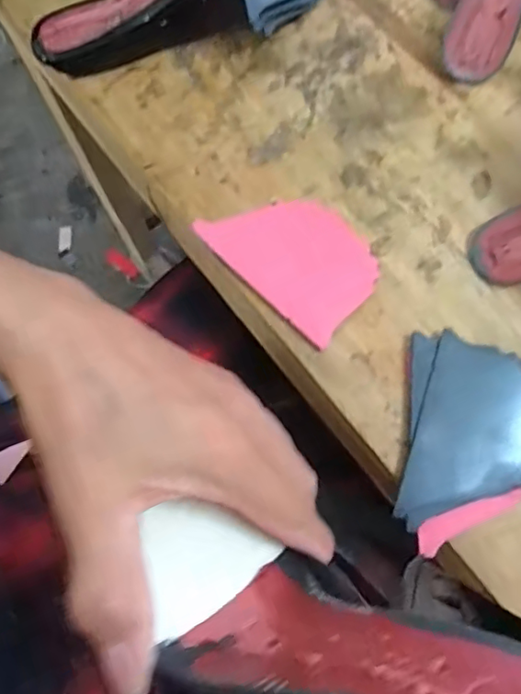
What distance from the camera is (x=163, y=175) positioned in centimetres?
44.2

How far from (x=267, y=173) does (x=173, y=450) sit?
1.007ft

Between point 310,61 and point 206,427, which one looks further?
point 310,61

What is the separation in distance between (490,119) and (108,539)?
1.441 ft

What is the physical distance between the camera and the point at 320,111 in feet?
1.504

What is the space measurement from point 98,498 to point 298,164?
0.339 metres

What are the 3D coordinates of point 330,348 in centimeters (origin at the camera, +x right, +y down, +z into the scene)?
(5.0, 0.1, 40.0)

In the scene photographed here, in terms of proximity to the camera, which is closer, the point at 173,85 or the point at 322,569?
the point at 322,569

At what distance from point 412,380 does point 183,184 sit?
22.8cm

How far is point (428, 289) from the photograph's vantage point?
414mm

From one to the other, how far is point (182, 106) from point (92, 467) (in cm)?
36.6

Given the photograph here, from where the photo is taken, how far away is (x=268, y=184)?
44.2cm

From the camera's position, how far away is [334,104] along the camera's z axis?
460 millimetres

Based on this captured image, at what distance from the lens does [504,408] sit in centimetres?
37.7

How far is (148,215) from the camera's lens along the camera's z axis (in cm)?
96.5

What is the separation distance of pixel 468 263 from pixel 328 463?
0.244 m

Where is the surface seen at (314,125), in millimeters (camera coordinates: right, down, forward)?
(44, -181, 456)

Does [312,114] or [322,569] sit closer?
[322,569]

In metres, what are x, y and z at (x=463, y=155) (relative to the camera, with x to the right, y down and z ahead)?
(0.162, -0.153, 0.446)

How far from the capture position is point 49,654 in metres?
0.217

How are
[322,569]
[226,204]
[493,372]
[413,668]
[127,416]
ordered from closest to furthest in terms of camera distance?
1. [413,668]
2. [127,416]
3. [322,569]
4. [493,372]
5. [226,204]

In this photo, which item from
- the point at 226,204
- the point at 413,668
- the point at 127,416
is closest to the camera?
the point at 413,668

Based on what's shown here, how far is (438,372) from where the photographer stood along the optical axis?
1.257 ft
